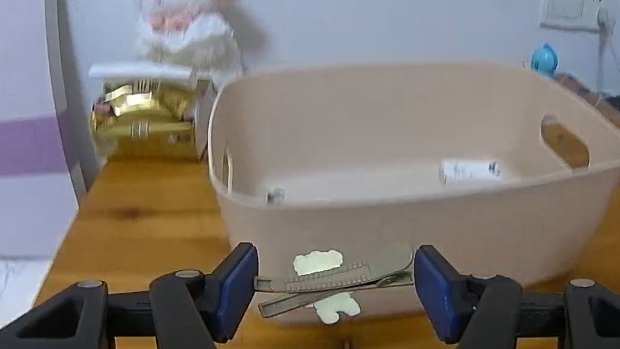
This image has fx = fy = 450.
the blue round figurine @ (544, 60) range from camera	25.6 inches
